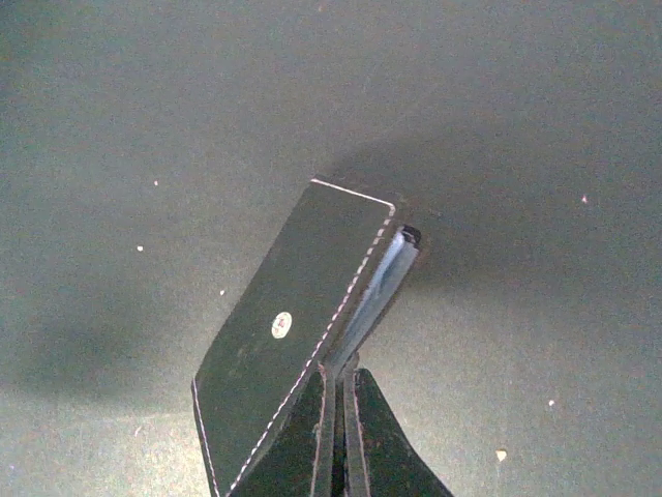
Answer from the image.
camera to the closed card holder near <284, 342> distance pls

It's roughly 4.8 inches from the lens.

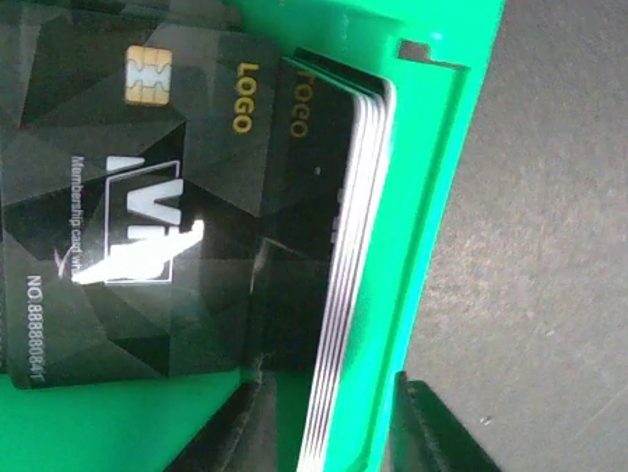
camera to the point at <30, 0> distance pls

It's roughly 4.0 inches from the lens.

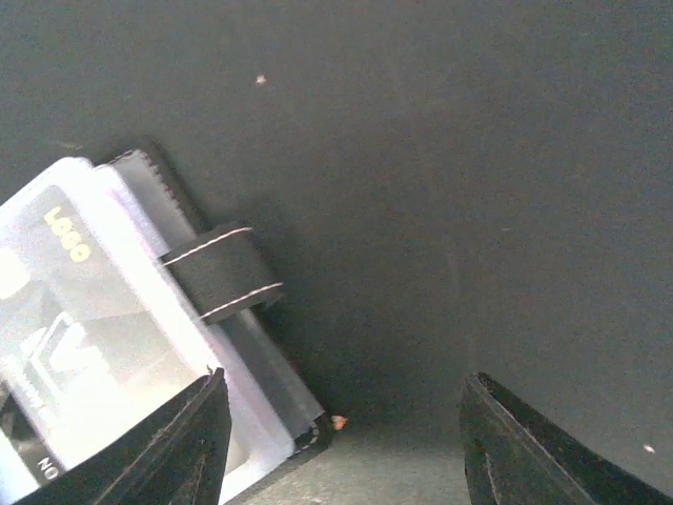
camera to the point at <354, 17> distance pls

It's roughly 4.9 inches from the lens.

